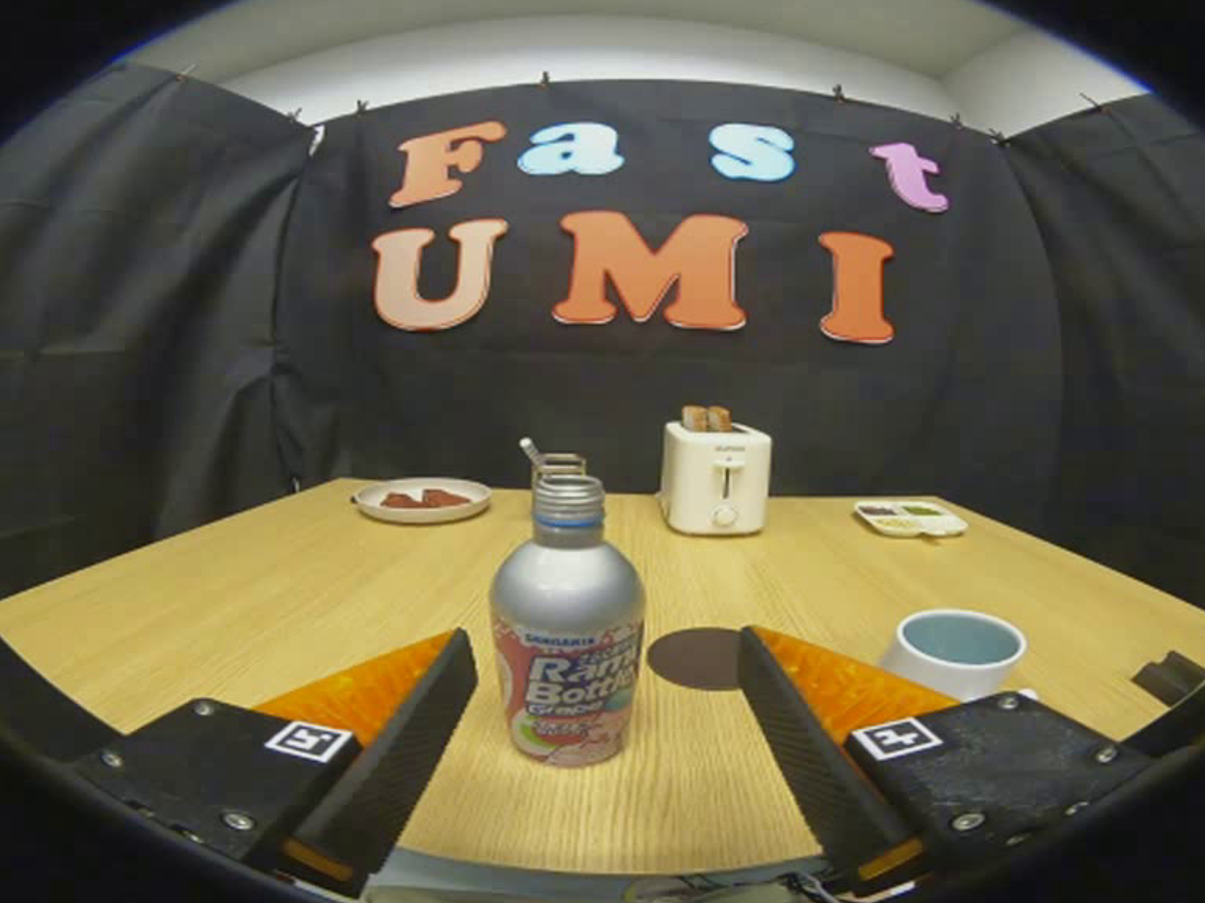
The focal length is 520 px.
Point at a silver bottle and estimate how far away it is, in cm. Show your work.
Location: (566, 641)
Edge pixels: (490, 600), (645, 610)
Apparent size = √((645 − 490)² + (610 − 600)²) = 155 px
Real size ≈ 6.1 cm
Depth = focal length × real size / apparent size = 520 × 6.1 / 155 = 20.5 cm
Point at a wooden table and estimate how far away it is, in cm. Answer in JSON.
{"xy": [233, 603], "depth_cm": 35.1}
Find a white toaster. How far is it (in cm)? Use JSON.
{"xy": [717, 475], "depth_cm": 59.3}
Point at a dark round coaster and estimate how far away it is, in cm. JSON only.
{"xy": [695, 658], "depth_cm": 32.2}
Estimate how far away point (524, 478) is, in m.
0.893
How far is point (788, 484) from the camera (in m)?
0.828
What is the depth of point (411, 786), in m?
0.083
